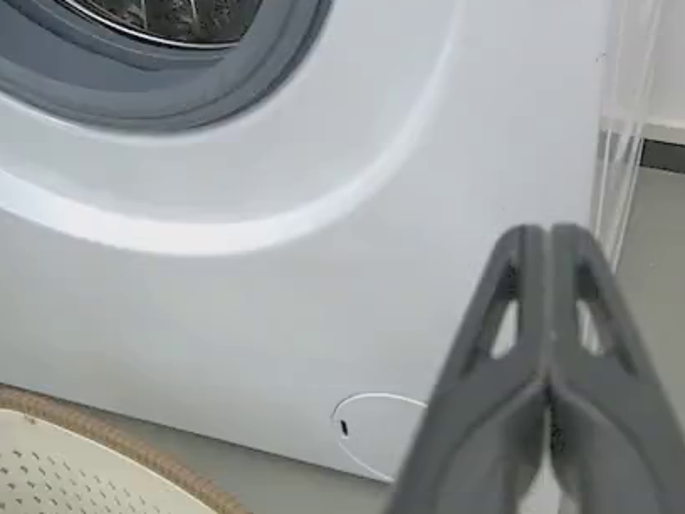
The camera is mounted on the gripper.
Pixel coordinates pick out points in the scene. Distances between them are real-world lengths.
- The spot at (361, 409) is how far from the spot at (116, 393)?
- 9.0 inches
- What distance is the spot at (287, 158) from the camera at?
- 19.7 inches
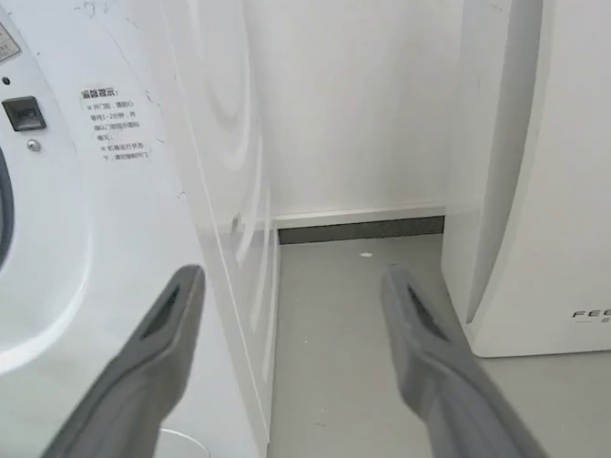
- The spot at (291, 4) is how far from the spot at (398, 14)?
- 6.6 inches
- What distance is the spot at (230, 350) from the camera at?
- 16.0 inches
